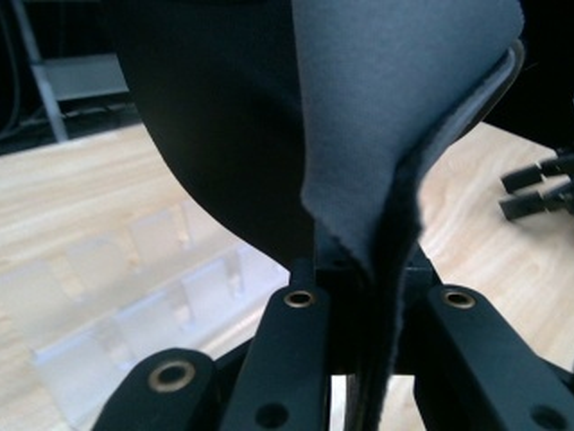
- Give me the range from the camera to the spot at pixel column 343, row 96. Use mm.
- 63 millimetres
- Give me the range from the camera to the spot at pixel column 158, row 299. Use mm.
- 219 millimetres
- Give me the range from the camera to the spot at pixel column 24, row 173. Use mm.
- 420 millimetres
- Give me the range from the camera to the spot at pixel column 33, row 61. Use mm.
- 1396 millimetres
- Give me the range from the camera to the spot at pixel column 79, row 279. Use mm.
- 257 millimetres
